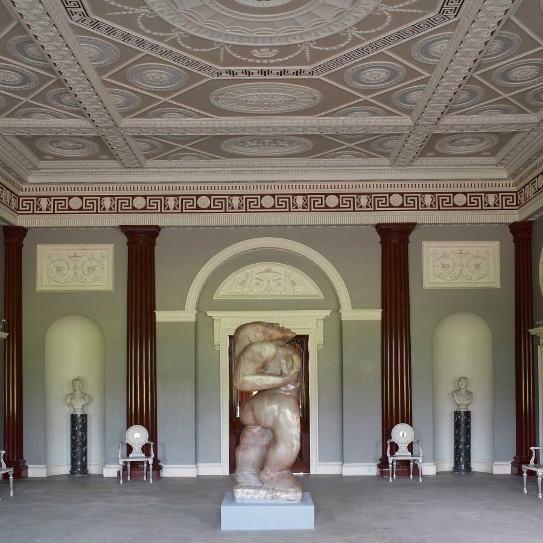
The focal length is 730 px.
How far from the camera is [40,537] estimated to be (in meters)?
8.05

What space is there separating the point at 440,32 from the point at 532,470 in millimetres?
7203

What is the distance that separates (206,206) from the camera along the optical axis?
12.6 m

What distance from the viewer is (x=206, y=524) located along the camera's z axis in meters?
8.52

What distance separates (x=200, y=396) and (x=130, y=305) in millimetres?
2000

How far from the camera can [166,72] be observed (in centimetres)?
846

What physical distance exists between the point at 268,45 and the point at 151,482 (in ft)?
23.8

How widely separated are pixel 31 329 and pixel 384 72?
764cm

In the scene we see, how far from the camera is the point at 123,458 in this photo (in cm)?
1176

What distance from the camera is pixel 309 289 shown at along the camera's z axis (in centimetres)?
1281

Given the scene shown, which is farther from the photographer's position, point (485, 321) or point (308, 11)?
point (485, 321)

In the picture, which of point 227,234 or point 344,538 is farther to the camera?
point 227,234

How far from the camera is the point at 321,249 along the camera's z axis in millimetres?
12711

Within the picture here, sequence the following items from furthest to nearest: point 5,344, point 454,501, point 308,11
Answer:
point 5,344 → point 454,501 → point 308,11

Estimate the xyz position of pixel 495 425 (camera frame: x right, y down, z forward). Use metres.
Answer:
(3.84, 2.64, 12.46)

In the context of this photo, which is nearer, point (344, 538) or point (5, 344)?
point (344, 538)

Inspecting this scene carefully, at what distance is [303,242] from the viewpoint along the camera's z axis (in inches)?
500

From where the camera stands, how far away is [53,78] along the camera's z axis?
27.8ft

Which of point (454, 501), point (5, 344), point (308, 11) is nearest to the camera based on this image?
point (308, 11)

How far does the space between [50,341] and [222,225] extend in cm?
379

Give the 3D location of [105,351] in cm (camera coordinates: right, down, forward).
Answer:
(-287, 138, 1257)

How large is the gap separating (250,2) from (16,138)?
5382 millimetres

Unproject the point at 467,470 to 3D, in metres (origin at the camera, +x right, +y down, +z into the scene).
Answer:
(3.35, 3.40, 12.45)
